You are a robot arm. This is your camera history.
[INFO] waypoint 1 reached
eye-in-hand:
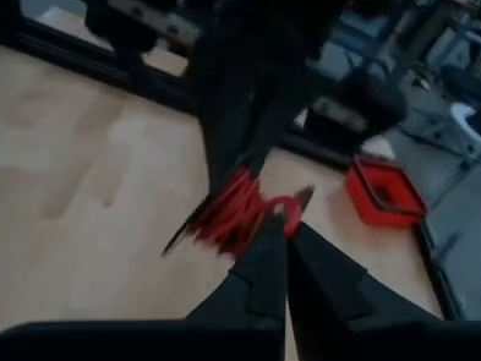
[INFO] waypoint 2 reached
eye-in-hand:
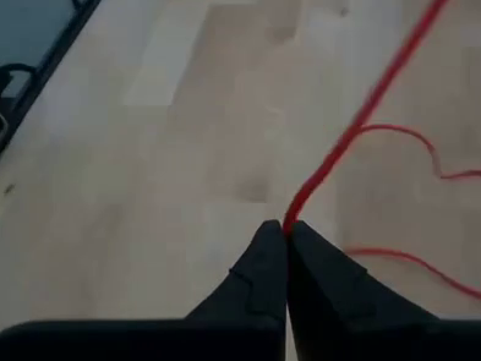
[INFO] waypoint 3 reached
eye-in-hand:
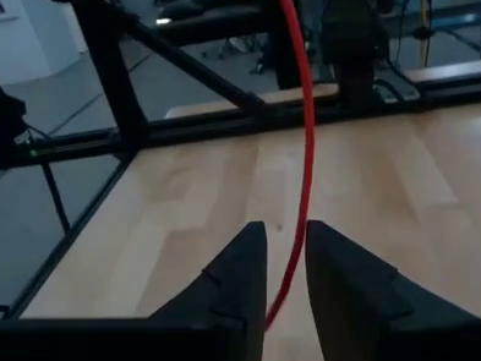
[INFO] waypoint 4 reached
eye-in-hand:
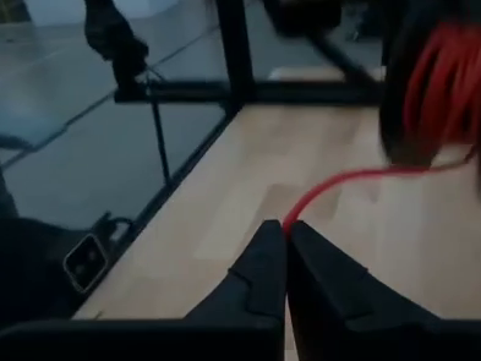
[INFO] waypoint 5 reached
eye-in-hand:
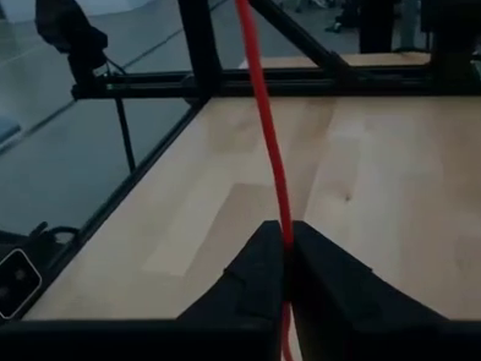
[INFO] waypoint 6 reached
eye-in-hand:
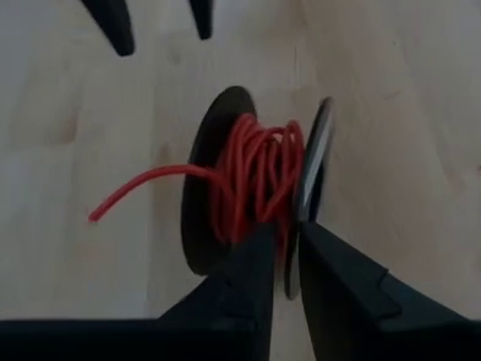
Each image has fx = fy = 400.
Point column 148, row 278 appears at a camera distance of 170 mm.
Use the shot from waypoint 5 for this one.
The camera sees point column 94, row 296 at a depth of 336 mm.
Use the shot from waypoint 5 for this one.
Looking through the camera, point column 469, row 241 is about 324 mm away.
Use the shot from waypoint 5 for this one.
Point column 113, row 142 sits 2251 mm from the camera.
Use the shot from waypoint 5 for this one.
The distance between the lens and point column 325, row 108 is 562 mm.
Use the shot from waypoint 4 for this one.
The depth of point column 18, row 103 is 3188 mm.
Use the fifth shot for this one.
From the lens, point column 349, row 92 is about 584 mm away.
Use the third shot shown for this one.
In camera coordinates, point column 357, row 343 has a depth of 68 mm.
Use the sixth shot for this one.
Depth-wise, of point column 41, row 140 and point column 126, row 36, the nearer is point column 126, row 36.
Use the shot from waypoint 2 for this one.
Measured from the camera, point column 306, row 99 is 291 mm away.
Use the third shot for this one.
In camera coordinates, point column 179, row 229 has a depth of 445 mm.
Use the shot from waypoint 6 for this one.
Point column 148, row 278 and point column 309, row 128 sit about 99 mm from each other.
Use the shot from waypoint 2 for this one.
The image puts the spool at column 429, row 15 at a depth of 331 mm.
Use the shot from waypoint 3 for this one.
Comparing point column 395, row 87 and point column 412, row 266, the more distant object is point column 395, row 87.
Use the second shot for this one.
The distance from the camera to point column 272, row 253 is 83 mm.
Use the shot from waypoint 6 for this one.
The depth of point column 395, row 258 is 154 mm.
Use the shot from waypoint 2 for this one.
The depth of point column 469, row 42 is 307 mm.
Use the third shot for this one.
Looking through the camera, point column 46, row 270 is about 427 mm away.
